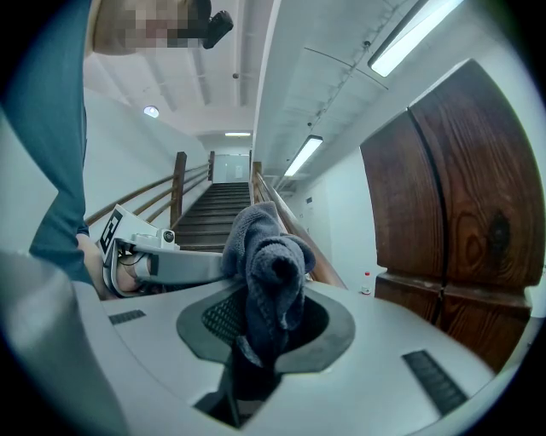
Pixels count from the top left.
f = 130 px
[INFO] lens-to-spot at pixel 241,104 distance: 4.22 metres
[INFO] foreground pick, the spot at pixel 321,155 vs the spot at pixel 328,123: The spot at pixel 328,123
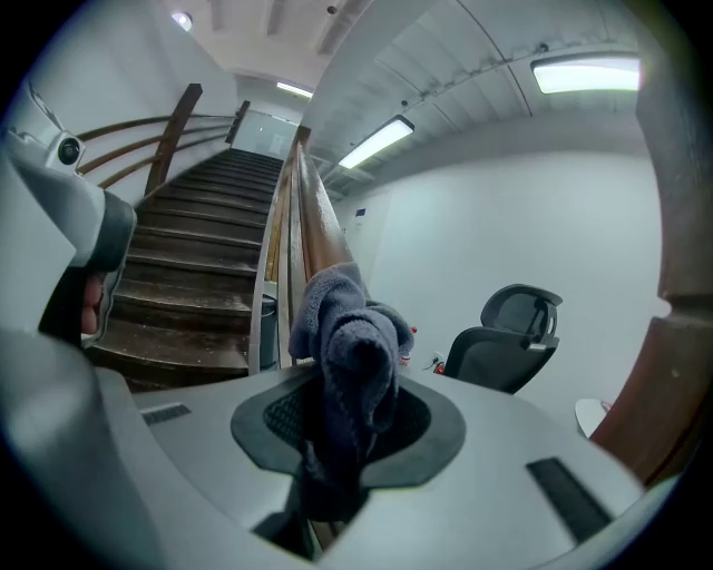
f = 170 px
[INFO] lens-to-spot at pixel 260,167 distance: 2.21 metres
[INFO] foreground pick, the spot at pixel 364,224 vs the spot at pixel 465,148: The spot at pixel 465,148
